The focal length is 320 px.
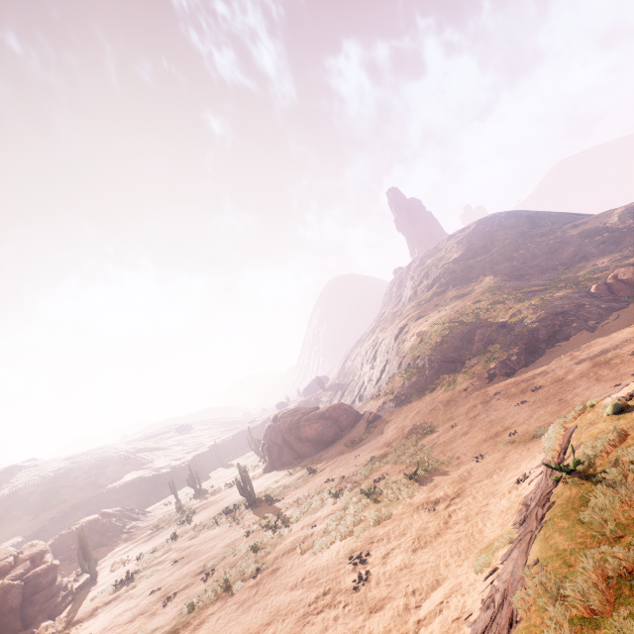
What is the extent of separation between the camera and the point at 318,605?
8891 millimetres

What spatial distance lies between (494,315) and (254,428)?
5901 cm

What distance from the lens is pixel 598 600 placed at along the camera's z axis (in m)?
2.84

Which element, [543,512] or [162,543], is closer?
[543,512]

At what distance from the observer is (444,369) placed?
2886cm

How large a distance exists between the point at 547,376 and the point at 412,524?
14899 millimetres

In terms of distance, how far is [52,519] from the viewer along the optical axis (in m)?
51.0

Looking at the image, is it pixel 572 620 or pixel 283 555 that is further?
pixel 283 555

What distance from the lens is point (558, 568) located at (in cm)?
349

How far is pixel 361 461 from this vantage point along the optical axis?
20641mm

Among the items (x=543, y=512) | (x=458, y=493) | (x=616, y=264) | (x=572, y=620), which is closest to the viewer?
(x=572, y=620)

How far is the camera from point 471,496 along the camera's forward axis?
35.1 feet

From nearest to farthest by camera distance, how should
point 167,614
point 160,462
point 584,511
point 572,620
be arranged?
point 572,620 → point 584,511 → point 167,614 → point 160,462

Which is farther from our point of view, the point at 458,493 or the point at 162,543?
the point at 162,543

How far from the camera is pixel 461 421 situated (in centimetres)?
1911

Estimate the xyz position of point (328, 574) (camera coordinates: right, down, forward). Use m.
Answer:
(0.36, 8.22, 10.13)

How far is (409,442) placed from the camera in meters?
19.7

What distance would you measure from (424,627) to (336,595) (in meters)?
3.35

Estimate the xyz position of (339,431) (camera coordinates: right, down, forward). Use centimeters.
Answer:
(215, 1105, 3061)

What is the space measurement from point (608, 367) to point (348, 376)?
5230 centimetres

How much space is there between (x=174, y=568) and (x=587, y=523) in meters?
20.5

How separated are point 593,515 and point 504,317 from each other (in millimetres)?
31381

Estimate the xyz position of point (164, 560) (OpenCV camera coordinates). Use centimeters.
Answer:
(-927, 1483, 1933)
